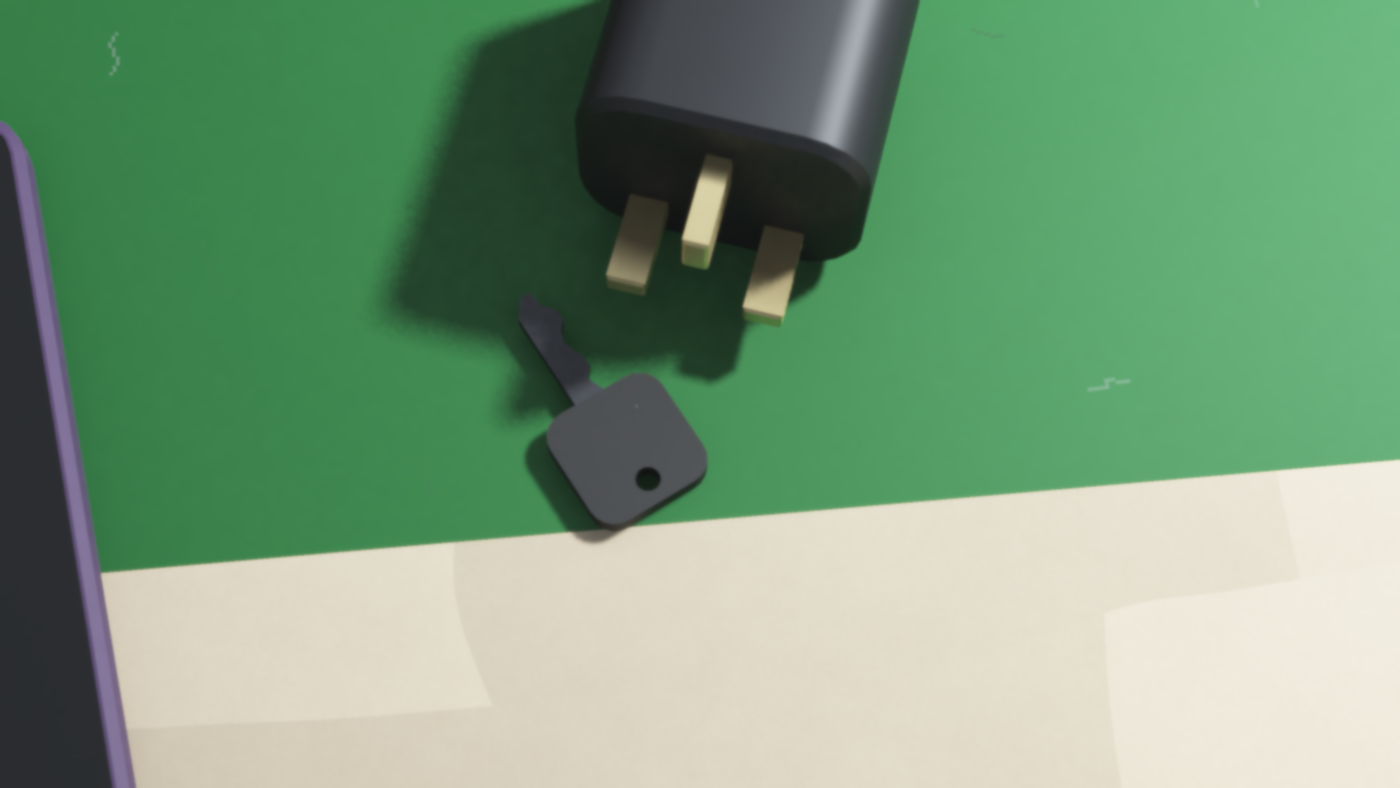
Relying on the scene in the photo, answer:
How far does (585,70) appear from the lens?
0.35 meters

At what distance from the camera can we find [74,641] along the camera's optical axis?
0.31 m

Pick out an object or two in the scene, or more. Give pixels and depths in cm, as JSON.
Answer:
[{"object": "key", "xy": [613, 432], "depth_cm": 32.6}]

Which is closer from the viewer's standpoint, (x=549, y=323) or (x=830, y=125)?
(x=830, y=125)

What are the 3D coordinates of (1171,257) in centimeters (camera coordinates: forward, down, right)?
(34.3, -2.2, 7.7)

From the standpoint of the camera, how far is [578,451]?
1.065 ft

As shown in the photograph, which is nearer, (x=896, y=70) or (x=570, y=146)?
(x=896, y=70)

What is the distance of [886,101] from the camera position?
1.035 ft

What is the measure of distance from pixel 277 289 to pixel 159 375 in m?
0.02

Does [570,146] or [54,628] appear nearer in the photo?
[54,628]

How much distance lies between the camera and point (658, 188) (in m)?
0.33

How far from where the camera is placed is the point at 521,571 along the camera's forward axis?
1.054 ft

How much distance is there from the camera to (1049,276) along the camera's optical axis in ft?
1.12

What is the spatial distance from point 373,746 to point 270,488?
45 mm

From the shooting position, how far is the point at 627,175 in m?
0.33

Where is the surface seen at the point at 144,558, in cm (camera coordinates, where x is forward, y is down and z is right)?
(32.1, 2.5, -8.5)

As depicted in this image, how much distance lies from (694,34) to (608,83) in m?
0.01

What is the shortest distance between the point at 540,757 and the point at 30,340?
10.3 cm
